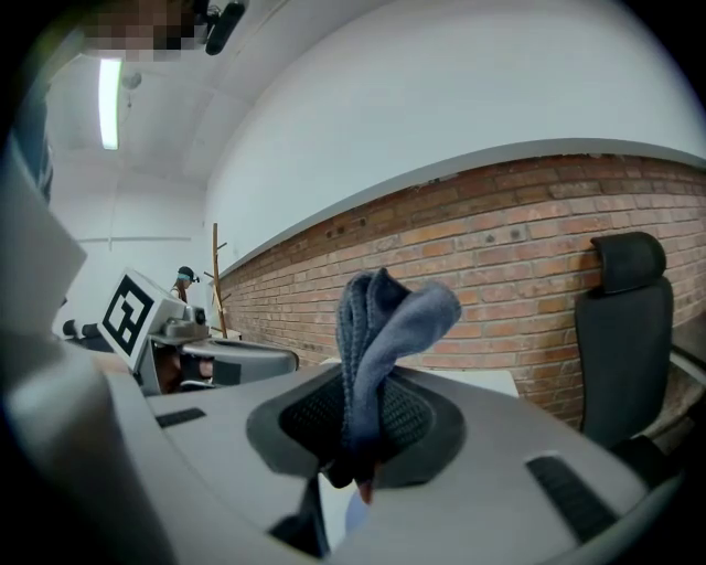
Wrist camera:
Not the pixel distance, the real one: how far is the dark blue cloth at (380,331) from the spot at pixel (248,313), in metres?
1.733
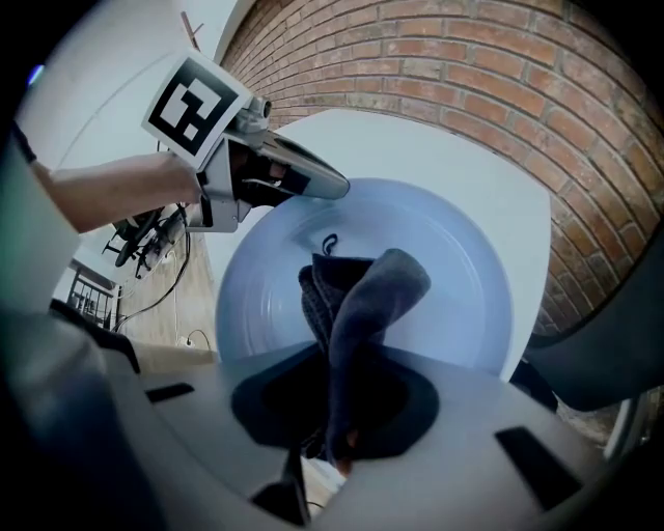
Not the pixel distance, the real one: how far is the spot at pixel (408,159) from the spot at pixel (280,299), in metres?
0.321
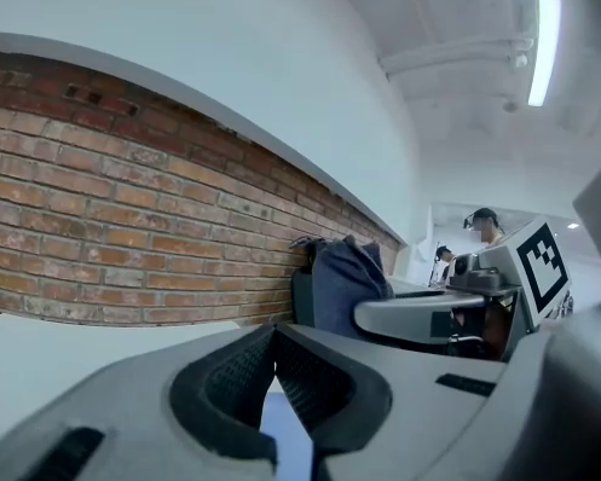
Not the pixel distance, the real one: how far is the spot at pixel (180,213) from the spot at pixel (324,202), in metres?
0.751
